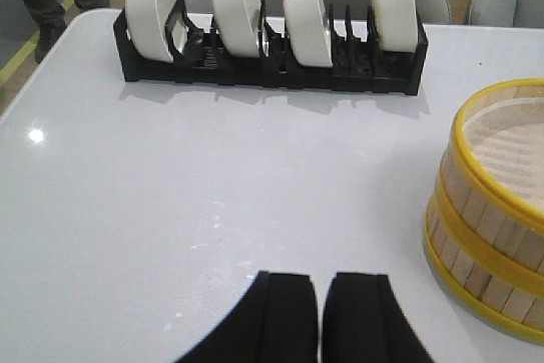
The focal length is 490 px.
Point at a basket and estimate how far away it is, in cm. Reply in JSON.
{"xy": [533, 219], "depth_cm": 34.3}
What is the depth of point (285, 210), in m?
0.514
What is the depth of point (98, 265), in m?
0.448
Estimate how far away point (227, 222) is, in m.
0.497
